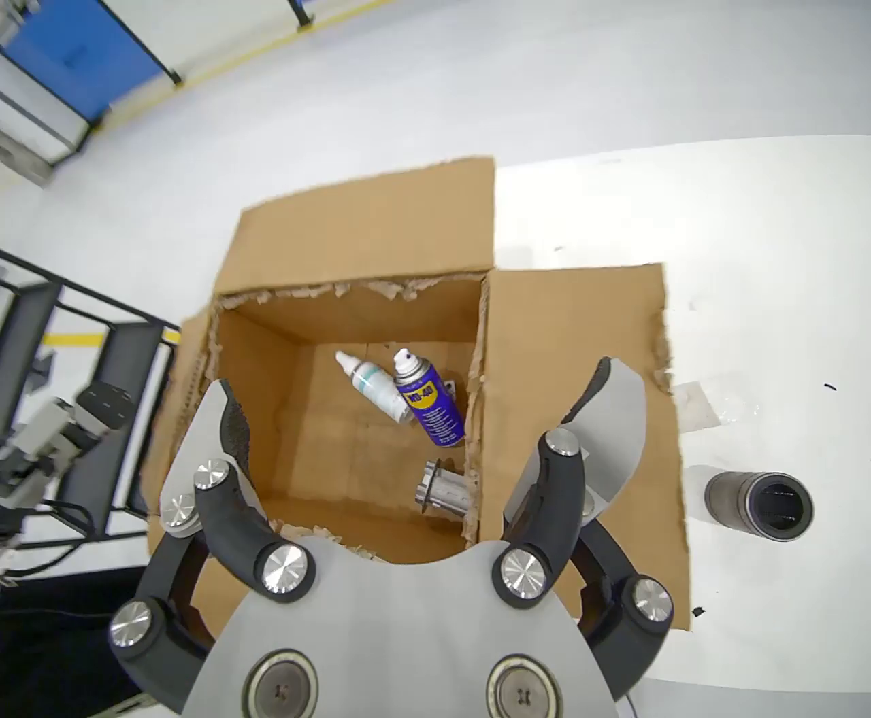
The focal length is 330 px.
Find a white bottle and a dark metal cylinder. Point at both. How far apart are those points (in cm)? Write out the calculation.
White bottle: at (372, 385), depth: about 39.7 cm
Dark metal cylinder: at (760, 506), depth: about 23.4 cm
Difference in the image plane: about 33.5 cm
Depth difference = 39.7 - 23.4 = 16.3 cm
Straight-line distance = sqrt(difference in the image plane^2 + depth difference^2) = sqrt(33.5^2 + 16.3^2) = 37.3 cm
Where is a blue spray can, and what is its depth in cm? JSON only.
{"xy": [429, 406], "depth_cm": 32.4}
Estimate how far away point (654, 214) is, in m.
0.394
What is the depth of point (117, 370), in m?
1.191
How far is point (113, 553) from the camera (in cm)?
141.4
